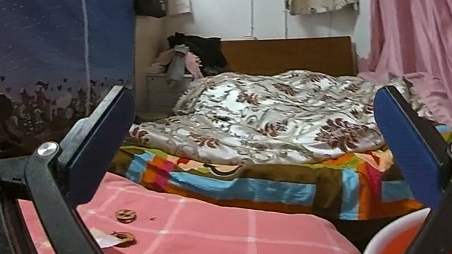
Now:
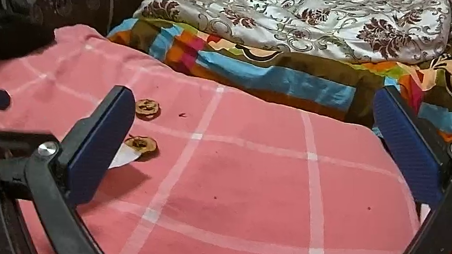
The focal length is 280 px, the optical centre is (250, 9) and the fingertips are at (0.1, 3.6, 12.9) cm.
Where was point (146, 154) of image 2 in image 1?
[126, 243]
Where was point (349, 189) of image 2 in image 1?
out of view
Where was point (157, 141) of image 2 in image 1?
[134, 235]
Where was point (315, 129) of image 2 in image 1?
[258, 221]
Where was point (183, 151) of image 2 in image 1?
[153, 241]
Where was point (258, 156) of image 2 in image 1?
[209, 241]
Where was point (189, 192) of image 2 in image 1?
out of view
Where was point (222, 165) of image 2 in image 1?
[182, 248]
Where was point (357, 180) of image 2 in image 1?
[288, 252]
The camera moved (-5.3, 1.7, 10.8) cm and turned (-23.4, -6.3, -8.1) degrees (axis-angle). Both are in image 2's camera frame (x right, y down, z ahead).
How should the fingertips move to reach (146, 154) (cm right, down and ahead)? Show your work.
Match in image 1: (126, 243)
Lens distortion: too large to triangulate
Depth by eye ≈ 19.6 cm
Right of the camera ≈ -8.5 cm
Down from the camera ≈ 11.9 cm
Offset = (right, down, depth) - fingertips = (-8.5, 11.9, 19.6) - (0.1, 3.6, 12.9) = (-8.6, 8.3, 6.7) cm
Between the fingers? no
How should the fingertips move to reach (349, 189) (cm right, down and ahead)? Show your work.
Match in image 1: out of view, so can't triangulate
Depth by eye ≈ 18.5 cm
Right of the camera ≈ 8.2 cm
Down from the camera ≈ 14.9 cm
Offset = (right, down, depth) - fingertips = (8.2, 14.9, 18.5) - (0.1, 3.6, 12.9) = (8.1, 11.3, 5.6) cm
Between the fingers? no
